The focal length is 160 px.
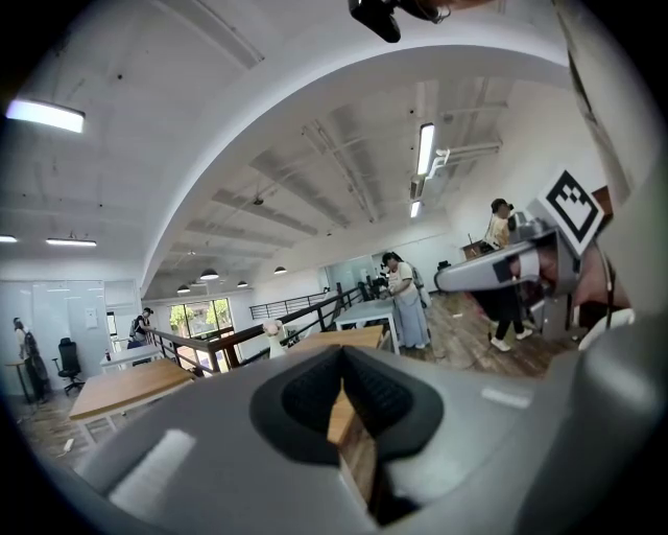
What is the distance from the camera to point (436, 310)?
3404 millimetres

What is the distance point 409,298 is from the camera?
7.203 feet

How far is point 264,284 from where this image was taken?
737.4 centimetres

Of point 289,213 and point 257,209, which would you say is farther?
point 289,213

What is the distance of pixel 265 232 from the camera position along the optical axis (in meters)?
5.727

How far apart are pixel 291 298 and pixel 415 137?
6.900 meters

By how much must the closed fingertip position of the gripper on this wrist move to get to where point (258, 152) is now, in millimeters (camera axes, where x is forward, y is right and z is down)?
(712, -515, -796)

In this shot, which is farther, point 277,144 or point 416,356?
point 277,144

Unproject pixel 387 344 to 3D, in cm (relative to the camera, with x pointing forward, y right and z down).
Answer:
(108.7, 37.9, 58.0)

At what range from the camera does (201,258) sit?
5.579m

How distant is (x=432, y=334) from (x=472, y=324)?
72.2 cm

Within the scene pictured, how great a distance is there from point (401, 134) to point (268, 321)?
10.839ft

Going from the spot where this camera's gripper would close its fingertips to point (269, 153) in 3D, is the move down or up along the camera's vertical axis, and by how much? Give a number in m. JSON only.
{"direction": "up", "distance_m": 2.055}

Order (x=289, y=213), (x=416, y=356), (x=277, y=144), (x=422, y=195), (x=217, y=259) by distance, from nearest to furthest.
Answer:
(x=416, y=356) < (x=277, y=144) < (x=422, y=195) < (x=289, y=213) < (x=217, y=259)

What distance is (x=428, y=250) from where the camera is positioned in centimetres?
542.3

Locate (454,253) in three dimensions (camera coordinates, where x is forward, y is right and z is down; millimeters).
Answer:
(5083, 4369, -513)

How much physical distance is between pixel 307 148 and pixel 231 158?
216.3 cm

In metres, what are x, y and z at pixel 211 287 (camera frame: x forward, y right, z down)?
(5.862, -5.546, 0.916)

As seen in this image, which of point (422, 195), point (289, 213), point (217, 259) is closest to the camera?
point (422, 195)

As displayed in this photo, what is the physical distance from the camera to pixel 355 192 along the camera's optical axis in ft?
12.354

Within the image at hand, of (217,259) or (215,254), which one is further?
(217,259)

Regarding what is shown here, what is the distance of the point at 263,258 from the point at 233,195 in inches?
169.52

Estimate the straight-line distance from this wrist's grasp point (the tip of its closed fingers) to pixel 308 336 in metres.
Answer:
1.646

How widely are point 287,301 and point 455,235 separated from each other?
7.392 m

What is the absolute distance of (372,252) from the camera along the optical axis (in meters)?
6.070

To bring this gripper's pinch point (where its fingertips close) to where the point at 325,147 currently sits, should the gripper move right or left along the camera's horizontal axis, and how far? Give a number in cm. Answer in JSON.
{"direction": "left", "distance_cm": 21.2}

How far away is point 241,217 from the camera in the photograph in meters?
4.199
